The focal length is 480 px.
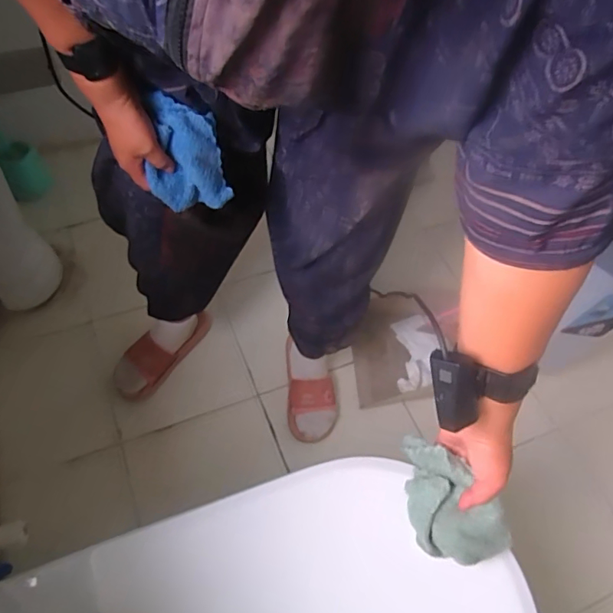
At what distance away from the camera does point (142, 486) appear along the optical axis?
92.5 cm

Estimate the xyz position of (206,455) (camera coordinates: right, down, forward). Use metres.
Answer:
(-0.210, 0.311, 0.990)

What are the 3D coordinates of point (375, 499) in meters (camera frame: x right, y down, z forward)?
(0.081, 0.233, 0.581)

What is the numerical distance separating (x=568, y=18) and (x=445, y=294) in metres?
1.081

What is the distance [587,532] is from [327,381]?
0.623m

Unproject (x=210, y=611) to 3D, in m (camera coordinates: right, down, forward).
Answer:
(-0.100, 0.317, 0.489)

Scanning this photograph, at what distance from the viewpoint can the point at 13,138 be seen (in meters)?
1.200

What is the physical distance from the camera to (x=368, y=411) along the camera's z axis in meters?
1.068

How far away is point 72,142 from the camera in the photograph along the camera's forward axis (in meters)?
1.381

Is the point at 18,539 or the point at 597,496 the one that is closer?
the point at 18,539

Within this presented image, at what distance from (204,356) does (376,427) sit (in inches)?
16.64

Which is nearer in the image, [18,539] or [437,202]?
[18,539]

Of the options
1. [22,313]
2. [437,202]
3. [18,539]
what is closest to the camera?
[18,539]

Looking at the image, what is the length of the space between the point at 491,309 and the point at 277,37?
25.5cm

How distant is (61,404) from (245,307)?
18.41 inches

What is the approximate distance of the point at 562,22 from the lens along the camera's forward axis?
0.714ft

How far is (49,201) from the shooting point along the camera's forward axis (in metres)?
1.323

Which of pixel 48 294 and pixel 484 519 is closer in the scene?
pixel 484 519

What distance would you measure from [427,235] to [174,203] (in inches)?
33.45

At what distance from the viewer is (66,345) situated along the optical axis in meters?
1.077

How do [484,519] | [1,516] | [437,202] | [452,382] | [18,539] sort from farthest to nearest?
[437,202], [1,516], [18,539], [484,519], [452,382]

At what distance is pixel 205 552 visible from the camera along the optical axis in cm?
51.1

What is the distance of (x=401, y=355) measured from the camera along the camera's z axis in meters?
1.165
